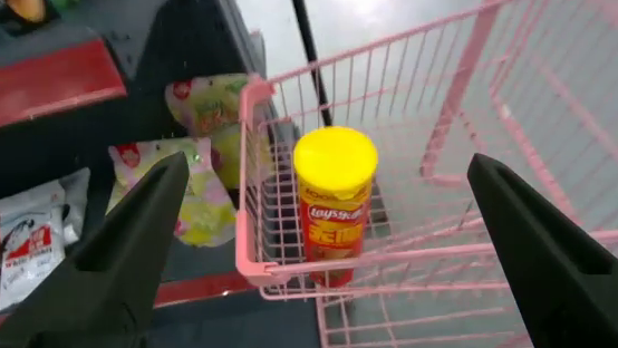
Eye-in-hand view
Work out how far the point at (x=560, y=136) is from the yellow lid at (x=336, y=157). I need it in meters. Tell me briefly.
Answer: The point at (x=560, y=136) and the yellow lid at (x=336, y=157) sit about 1.256 m from each other.
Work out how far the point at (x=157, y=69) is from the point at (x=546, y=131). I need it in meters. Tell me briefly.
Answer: The point at (x=157, y=69) and the point at (x=546, y=131) sit about 1.258 m from each other.
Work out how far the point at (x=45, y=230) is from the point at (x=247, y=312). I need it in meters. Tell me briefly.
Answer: The point at (x=45, y=230) and the point at (x=247, y=312) sit about 0.507 m from each other.
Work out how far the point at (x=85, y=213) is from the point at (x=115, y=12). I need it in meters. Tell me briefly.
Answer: The point at (x=85, y=213) and the point at (x=115, y=12) sit about 0.593 m from each other.
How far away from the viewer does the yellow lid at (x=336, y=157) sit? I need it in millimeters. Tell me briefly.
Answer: The yellow lid at (x=336, y=157) has a depth from the camera of 307 mm.
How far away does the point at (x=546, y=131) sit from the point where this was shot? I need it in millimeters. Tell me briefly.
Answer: The range from the camera to the point at (x=546, y=131) is 1288 mm.
